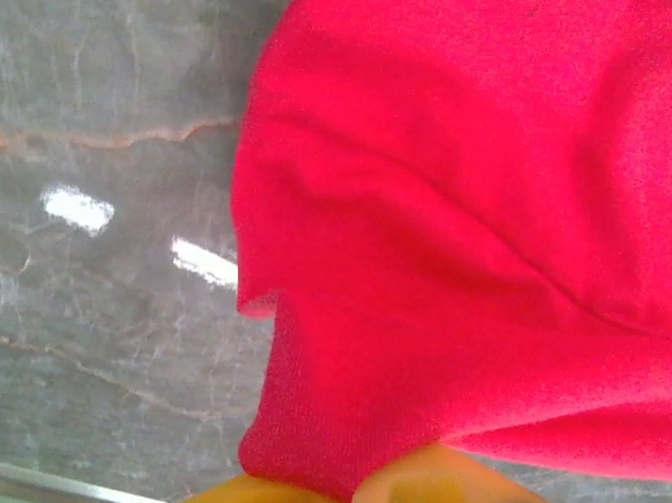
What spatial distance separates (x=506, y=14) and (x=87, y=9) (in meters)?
0.12

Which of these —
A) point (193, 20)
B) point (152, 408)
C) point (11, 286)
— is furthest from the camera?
point (152, 408)

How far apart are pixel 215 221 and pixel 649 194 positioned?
6.01 inches

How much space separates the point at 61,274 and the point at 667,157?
0.695 feet

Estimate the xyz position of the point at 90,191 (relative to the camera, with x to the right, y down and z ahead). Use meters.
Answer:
(-0.077, -0.019, 0.161)

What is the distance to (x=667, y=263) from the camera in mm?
189

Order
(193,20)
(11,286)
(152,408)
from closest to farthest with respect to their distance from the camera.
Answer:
(193,20)
(11,286)
(152,408)

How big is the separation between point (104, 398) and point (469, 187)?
155 mm

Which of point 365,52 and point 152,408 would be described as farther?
point 152,408

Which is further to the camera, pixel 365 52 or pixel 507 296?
pixel 507 296

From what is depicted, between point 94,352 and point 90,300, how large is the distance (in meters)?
0.02

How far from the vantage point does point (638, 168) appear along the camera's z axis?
17.5cm

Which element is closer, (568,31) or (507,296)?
(568,31)

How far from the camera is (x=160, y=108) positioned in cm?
15.4

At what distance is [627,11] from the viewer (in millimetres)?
161

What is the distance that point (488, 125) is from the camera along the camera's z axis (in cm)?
16.7

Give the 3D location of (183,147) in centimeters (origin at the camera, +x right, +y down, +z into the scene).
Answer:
(-4.7, -3.2, 15.9)

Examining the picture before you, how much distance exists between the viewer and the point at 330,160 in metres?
0.17

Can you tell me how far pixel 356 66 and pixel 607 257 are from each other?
115mm

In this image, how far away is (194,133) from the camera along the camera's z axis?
0.518 ft

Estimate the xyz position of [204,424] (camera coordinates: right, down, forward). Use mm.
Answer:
(-53, 69, 204)

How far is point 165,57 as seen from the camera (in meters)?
0.15

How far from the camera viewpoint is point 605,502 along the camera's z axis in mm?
265
